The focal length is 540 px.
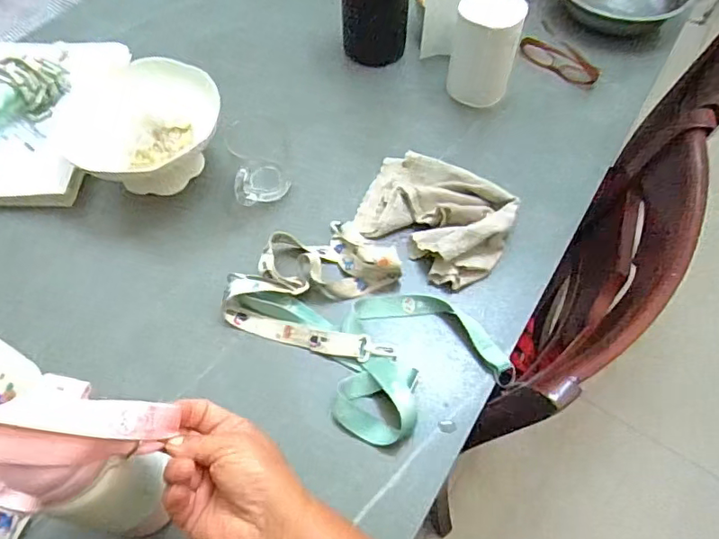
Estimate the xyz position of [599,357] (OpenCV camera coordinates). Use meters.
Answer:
(0.213, 0.078, 0.478)

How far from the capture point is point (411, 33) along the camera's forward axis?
32.69 inches

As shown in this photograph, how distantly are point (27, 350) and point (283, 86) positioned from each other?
48.1 centimetres

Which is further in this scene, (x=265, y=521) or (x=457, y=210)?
(x=457, y=210)

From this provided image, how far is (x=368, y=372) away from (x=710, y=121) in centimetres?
45.7

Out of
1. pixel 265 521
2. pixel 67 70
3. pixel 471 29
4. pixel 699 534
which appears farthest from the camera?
pixel 699 534

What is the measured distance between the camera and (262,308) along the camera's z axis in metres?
0.615

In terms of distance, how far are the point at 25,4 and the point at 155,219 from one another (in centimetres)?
78.0

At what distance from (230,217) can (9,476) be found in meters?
0.406

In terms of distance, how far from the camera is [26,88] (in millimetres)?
722

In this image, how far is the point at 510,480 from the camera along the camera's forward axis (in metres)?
1.228

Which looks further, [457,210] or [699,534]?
[699,534]

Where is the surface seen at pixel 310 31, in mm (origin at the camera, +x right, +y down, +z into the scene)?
(-78, -382, 872)

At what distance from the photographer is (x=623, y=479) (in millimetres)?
1232

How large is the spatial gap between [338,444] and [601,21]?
2.453 ft

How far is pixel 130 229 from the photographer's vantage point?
0.692 metres

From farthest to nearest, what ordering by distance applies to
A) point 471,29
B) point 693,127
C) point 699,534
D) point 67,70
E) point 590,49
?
1. point 699,534
2. point 590,49
3. point 67,70
4. point 471,29
5. point 693,127

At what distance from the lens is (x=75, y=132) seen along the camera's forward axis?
71.6 cm

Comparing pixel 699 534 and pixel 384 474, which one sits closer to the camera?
pixel 384 474

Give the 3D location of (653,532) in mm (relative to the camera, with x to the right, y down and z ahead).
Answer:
(670, 598, 1226)

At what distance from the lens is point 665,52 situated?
0.828m

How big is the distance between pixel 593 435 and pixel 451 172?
0.868 meters

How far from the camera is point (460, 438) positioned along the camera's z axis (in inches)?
21.20
